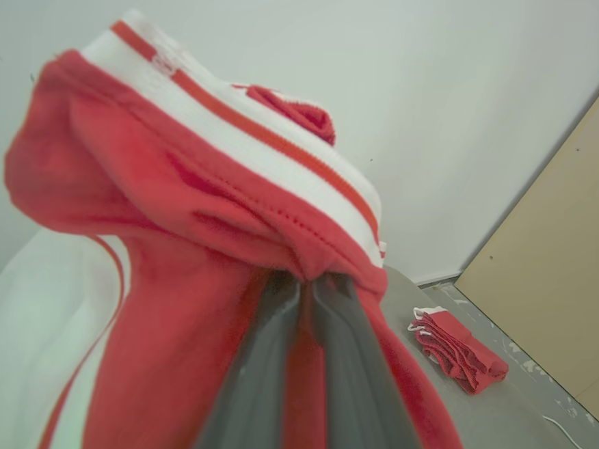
The point at x=171, y=5 — depth in millimetres? Digits only. 399
The point at x=575, y=255 — depth in millimetres? Digits only. 1072
The point at x=587, y=9 — depth in millimetres? Digits only. 840
